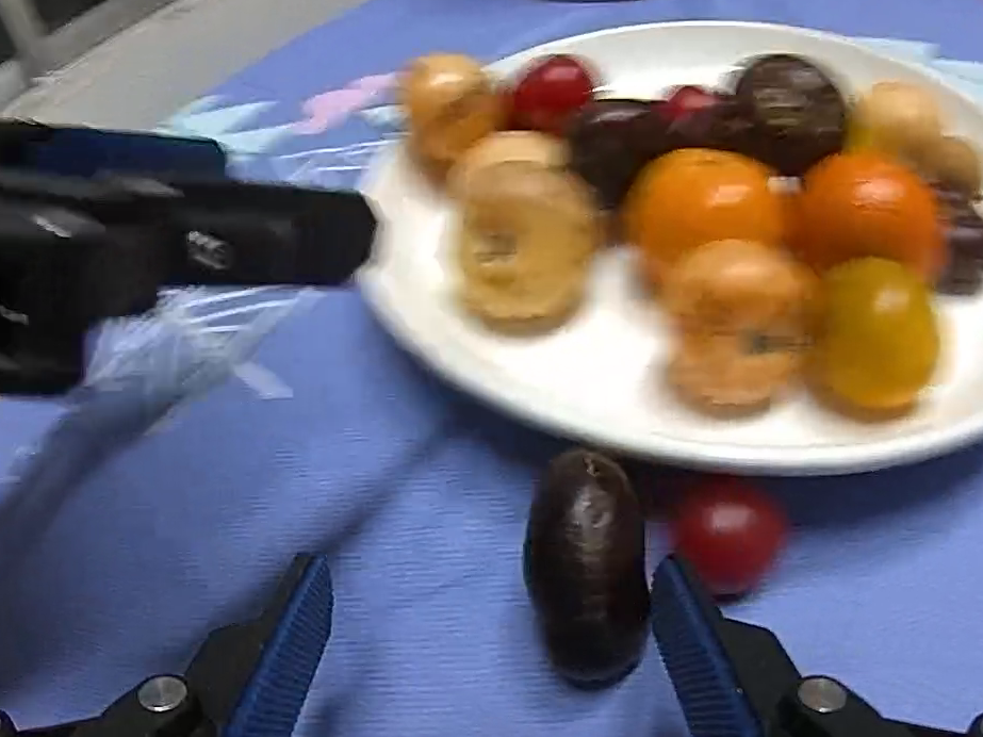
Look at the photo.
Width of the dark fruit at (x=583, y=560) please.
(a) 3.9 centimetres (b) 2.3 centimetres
b
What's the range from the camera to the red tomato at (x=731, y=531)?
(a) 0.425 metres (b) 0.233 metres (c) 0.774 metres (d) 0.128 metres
d
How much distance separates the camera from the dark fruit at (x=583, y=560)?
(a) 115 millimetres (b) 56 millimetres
a
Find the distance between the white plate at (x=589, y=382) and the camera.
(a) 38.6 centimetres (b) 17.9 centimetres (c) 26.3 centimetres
b
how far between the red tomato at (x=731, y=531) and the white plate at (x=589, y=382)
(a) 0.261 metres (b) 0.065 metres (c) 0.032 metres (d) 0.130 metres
b
